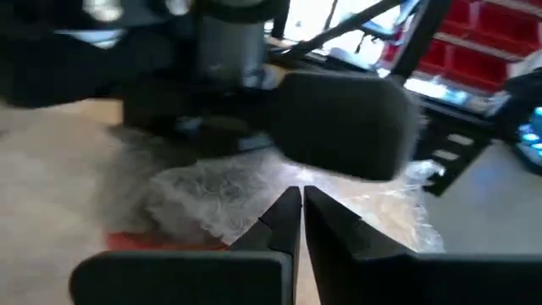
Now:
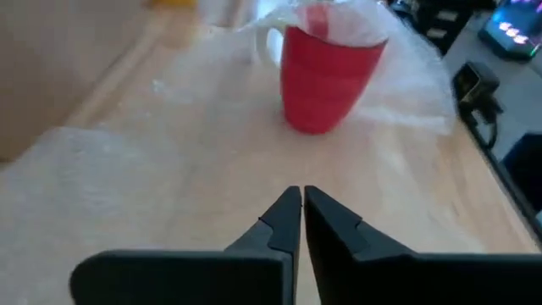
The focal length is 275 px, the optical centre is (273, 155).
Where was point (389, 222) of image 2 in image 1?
out of view
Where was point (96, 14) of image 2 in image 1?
out of view
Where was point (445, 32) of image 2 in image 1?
[456, 156]
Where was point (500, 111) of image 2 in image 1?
out of view
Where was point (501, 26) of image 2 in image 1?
[525, 137]
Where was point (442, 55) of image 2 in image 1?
[452, 179]
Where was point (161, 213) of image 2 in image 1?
out of view
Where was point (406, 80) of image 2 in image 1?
hidden
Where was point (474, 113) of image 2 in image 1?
out of view
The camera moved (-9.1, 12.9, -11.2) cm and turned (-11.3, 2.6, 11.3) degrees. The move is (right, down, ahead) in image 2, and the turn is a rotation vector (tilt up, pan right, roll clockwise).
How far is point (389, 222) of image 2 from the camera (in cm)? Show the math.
Same point in image 1: out of view, so can't triangulate
Depth by eye ≈ 23.4 cm
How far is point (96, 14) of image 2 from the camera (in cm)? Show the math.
Same point in image 1: out of view, so can't triangulate
Depth by eye ≈ 29.9 cm
